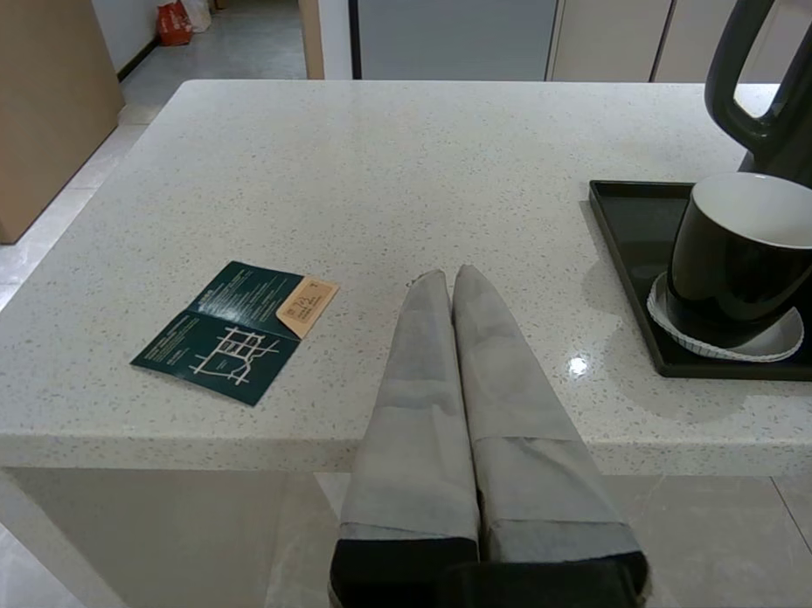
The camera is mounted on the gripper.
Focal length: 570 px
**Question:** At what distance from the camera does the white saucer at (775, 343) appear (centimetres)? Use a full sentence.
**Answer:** The estimated depth of the white saucer at (775, 343) from the camera is 38.5 cm.

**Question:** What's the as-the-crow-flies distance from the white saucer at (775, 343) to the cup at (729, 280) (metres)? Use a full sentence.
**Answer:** The Euclidean distance from the white saucer at (775, 343) to the cup at (729, 280) measures 0.075 m.

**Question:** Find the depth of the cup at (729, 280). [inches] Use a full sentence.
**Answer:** In camera coordinates, the cup at (729, 280) has a depth of 13.8 in.

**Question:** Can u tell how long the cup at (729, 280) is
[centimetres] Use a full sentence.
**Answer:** Tip to tip, the cup at (729, 280) measures about 12.0 cm.

